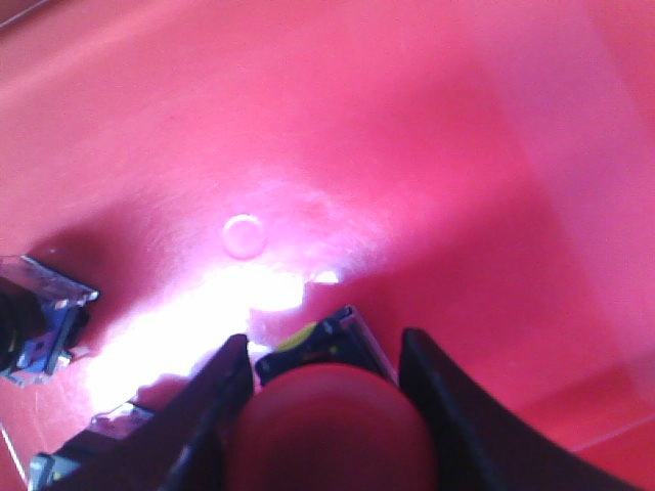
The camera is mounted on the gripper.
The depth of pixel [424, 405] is 3.6 in.
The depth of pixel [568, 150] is 6.3 in.
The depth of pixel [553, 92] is 6.3 in.
